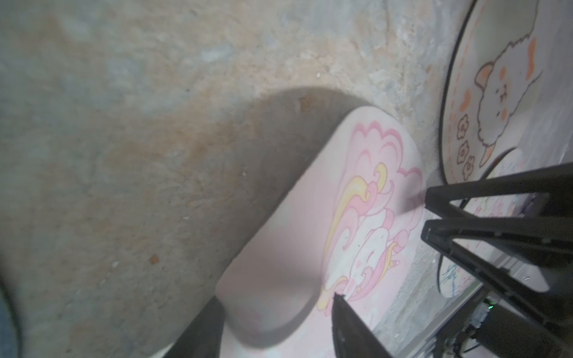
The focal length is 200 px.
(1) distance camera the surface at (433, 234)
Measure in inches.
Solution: Around 5.7 in
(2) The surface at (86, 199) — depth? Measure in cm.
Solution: Around 6.1 cm
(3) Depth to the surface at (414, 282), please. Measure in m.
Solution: Around 0.190 m
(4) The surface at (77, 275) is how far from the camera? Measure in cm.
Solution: Around 6.5 cm
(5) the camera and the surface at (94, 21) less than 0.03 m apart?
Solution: No
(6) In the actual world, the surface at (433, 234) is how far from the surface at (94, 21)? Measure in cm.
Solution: Around 19.9 cm
